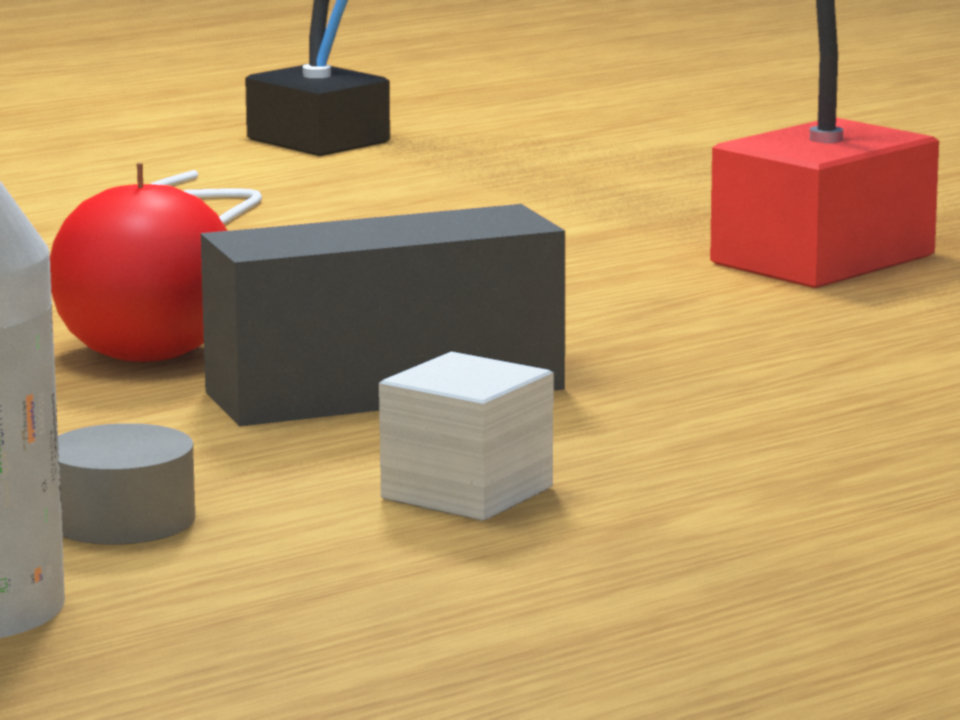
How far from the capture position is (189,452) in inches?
42.65

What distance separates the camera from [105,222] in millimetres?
1252

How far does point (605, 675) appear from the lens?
3.140 ft

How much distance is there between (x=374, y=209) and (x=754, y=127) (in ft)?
0.906

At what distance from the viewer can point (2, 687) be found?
0.950 meters

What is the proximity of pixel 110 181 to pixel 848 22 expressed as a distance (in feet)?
2.024

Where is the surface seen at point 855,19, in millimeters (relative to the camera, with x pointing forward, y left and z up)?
(2031, -245, 222)

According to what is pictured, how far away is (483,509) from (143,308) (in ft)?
0.721

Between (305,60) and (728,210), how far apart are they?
54.9 centimetres

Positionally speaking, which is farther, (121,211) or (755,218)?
(755,218)

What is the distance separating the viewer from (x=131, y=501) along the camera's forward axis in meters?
1.068

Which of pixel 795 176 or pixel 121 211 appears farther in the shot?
pixel 795 176

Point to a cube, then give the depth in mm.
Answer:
(466, 435), 1087 mm

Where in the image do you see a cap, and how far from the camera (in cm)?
[125,483], 106.6 cm

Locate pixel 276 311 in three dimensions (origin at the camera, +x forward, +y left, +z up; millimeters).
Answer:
(1192, 78, 19)

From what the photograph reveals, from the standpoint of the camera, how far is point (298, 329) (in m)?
1.197

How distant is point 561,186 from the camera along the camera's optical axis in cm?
158.2

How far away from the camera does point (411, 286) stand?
120.9cm

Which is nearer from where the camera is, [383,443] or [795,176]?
[383,443]
